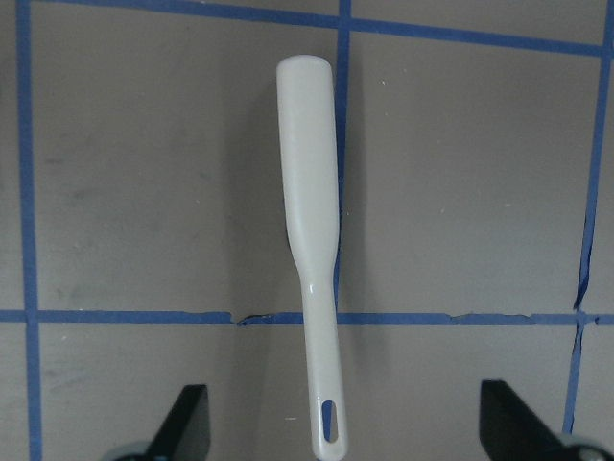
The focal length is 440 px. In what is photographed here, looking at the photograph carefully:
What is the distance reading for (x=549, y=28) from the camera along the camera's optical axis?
1.236 ft

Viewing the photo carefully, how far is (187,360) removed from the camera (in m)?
0.37

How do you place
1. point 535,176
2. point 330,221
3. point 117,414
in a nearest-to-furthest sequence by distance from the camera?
point 330,221 → point 117,414 → point 535,176

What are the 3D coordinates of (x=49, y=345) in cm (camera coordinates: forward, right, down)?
(35.0, -20.9, 9.3)

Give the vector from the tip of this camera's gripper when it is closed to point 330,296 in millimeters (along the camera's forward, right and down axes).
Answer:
(159, 2, -11)

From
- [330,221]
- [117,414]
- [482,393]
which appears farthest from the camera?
[117,414]

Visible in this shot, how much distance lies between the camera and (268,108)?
1.153 ft

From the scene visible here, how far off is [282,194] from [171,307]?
12.9 cm

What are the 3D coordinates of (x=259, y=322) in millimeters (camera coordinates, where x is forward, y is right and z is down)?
(371, -45, 79)

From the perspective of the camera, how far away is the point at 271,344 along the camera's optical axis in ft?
1.23

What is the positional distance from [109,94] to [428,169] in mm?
259

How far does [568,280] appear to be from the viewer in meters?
0.41

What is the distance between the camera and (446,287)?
39.1 cm

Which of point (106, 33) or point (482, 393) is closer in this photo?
point (482, 393)

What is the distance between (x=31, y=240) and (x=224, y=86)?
0.621 feet

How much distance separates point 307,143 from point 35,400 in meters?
0.30

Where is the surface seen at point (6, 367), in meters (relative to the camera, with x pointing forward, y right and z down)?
(0.347, -0.242, 0.110)

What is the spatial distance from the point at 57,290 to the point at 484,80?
0.39 meters

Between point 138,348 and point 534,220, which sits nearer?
point 138,348

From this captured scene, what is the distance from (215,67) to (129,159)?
9.7 cm

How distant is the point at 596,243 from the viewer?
1.335ft

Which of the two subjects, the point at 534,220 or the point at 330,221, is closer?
the point at 330,221

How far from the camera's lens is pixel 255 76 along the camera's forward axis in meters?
0.35

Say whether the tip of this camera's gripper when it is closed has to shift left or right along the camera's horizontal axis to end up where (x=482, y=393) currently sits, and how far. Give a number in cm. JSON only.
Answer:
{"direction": "right", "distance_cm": 4.4}

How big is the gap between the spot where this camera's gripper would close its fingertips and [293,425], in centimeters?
25.6

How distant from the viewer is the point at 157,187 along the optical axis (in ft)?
1.14

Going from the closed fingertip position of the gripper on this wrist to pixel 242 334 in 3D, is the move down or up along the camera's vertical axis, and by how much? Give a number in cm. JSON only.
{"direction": "down", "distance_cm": 3.0}
